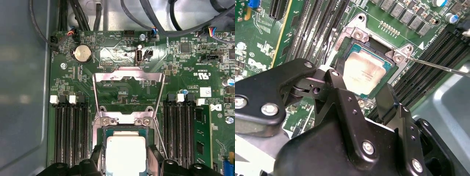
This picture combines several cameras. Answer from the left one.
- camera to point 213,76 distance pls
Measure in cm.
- It's about 17 cm away.
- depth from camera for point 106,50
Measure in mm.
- Roughly 175 mm.
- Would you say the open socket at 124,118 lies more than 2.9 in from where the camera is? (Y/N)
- Y
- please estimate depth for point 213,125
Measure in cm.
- It's about 17 cm away.
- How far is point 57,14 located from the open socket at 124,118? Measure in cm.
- Looks like 16 cm.
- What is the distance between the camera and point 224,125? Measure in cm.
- Roughly 17 cm from the viewpoint.
